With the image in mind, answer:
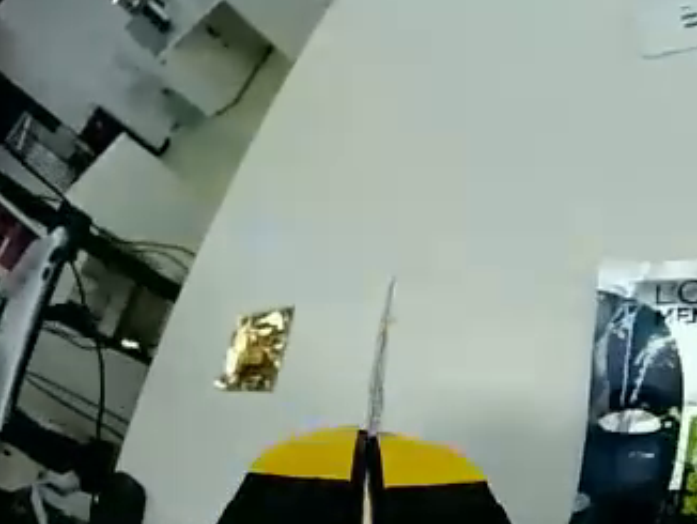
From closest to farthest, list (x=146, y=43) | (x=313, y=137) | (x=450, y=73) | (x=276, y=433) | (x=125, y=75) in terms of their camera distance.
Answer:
(x=276, y=433) < (x=450, y=73) < (x=313, y=137) < (x=146, y=43) < (x=125, y=75)

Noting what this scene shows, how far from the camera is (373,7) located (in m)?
0.53

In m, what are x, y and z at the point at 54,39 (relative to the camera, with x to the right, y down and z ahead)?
(-2.710, -1.951, 3.107)

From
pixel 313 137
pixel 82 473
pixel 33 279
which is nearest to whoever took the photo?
pixel 313 137

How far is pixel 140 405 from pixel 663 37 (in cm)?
52.9

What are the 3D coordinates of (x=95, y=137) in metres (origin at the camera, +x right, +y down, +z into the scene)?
(-2.424, -1.131, 3.705)

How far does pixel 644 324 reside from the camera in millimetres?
150

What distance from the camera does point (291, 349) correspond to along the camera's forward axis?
0.30 metres

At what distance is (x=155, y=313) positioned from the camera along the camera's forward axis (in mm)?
2185

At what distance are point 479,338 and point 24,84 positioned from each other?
4.97 m

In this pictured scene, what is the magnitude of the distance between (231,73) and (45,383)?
2.64 m

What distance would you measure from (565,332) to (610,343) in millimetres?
25

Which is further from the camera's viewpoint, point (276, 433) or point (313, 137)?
point (313, 137)

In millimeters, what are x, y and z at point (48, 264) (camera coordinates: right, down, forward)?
(-353, 10, 448)

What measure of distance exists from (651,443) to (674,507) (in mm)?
27

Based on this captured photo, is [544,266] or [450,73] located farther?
[450,73]

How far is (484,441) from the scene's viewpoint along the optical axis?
0.18 metres

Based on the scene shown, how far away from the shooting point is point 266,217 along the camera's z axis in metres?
0.41

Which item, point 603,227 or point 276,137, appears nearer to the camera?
point 603,227

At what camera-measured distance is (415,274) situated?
256 mm

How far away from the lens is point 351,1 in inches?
23.59

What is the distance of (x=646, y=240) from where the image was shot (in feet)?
0.55

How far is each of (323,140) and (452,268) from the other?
22.4 cm
